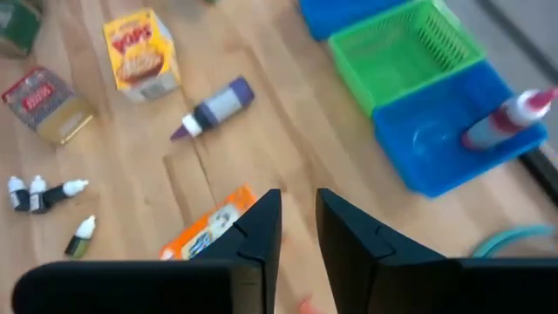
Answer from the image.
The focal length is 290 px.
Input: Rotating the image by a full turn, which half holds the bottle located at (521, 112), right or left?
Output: right
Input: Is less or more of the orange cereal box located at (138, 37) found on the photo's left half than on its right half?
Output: more
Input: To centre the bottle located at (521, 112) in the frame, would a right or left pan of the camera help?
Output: right
